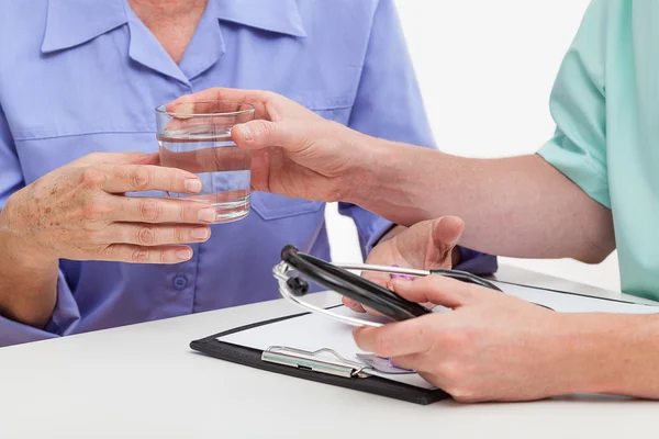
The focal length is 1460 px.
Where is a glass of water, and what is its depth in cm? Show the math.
Location: (209, 152)
Opposite edges: (183, 102), (241, 218)
Size in the image = √((241 − 183)² + (218 − 102)²) = 130 px
Real size ≈ 11.6 cm
Depth = focal length × real size ÷ size in the image = 1460 × 11.6 ÷ 130 = 130.3 cm
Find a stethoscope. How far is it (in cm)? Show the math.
Location: (354, 285)
Opposite edges: (272, 274), (501, 290)
Size in the image = √((501 − 272)² + (290 − 274)²) = 230 px
Real size ≈ 16.9 cm
Depth = focal length × real size ÷ size in the image = 1460 × 16.9 ÷ 230 = 107.3 cm
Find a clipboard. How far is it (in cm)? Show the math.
Location: (311, 364)
Opposite edges: (194, 340), (447, 397)
Size in the image = √((447 − 194)² + (397 − 340)²) = 259 px
Real size ≈ 21.1 cm
Depth = focal length × real size ÷ size in the image = 1460 × 21.1 ÷ 259 = 118.9 cm
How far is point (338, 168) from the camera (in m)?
1.499
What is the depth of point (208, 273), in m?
1.630
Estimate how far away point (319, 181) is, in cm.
151.8
